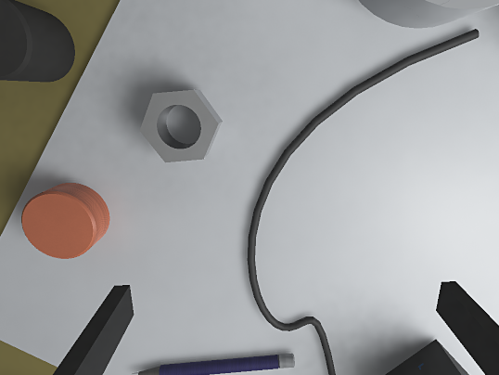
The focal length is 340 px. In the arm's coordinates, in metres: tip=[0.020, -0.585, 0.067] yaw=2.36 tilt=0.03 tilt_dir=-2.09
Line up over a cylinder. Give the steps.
Cylinder: at (65, 220)
Spot straight below the gripper: (274, 195)
Error right in the picture ~ -0.125 m
Error up in the picture ~ -0.009 m
Picture right, in the arm's axes = (cos(yaw), sin(yaw)) = (cos(2.36), sin(2.36)) = (-0.710, 0.704)
Picture up, in the arm's axes = (-sin(yaw), cos(yaw)) = (-0.704, -0.710)
Move = error right * picture right + error up * picture up = -0.125 * (-0.710, 0.704) + (-0.009) * (-0.704, -0.710) = (0.095, -0.082) m
Goal = tip + move = (0.020, -0.585) + (0.095, -0.082) = (0.115, -0.667) m
Length of the move = sqrt(0.095**2 + (-0.082)**2) = 0.125 m
Lined up before the move (within 0.02 m)? 0.125 >= 0.02, so no
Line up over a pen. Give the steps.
Pen: at (220, 367)
Spot straight below the gripper: (274, 195)
Error right in the picture ~ -0.038 m
Error up in the picture ~ -0.131 m
Picture right, in the arm's axes = (cos(yaw), sin(yaw)) = (cos(2.36), sin(2.36)) = (-0.710, 0.704)
Picture up, in the arm's axes = (-sin(yaw), cos(yaw)) = (-0.704, -0.710)
Move = error right * picture right + error up * picture up = -0.038 * (-0.710, 0.704) + (-0.131) * (-0.704, -0.710) = (0.119, 0.066) m
Goal = tip + move = (0.020, -0.585) + (0.119, 0.066) = (0.139, -0.519) m
Length of the move = sqrt(0.119**2 + 0.066**2) = 0.136 m
Lined up before the move (within 0.02 m)? 0.136 >= 0.02, so no
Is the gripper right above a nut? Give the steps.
Nut: at (160, 131)
Spot straight below the gripper: (274, 195)
Error right in the picture ~ -0.066 m
Error up in the picture ~ 0.043 m
Picture right, in the arm's axes = (cos(yaw), sin(yaw)) = (cos(2.36), sin(2.36)) = (-0.710, 0.704)
Picture up, in the arm's axes = (-sin(yaw), cos(yaw)) = (-0.704, -0.710)
Move = error right * picture right + error up * picture up = -0.066 * (-0.710, 0.704) + 0.043 * (-0.704, -0.710) = (0.017, -0.077) m
Goal = tip + move = (0.020, -0.585) + (0.017, -0.077) = (0.037, -0.662) m
Length of the move = sqrt(0.017**2 + (-0.077)**2) = 0.079 m
Lined up (within 0.02 m)? 0.079 >= 0.02, so no
